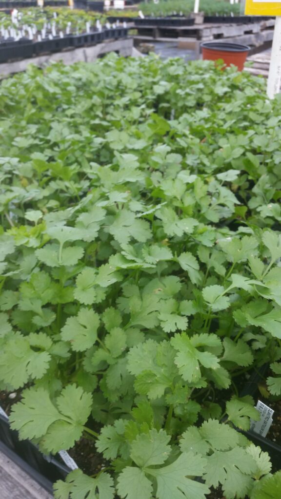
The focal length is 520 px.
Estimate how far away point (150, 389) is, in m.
0.798
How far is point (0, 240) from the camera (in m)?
0.975
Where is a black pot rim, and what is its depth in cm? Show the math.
Location: (225, 46)
Endpoints: (200, 44), (249, 48)
Size in the image = sqrt((249 - 200)**2 + (48 - 44)**2) = 49 px
Real size ~ 21.1 cm
Distance from the camera = focal length * real size / size in the image = 520 * 21.1 / 49 = 223.9 cm
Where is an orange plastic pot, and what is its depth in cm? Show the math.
Location: (225, 53)
Endpoints: (201, 48), (246, 57)
Size in the image = sqrt((246 - 201)**2 + (57 - 48)**2) = 46 px
Real size ~ 19.2 cm
Distance from the camera = focal length * real size / size in the image = 520 * 19.2 / 46 = 217.0 cm
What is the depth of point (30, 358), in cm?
83.5
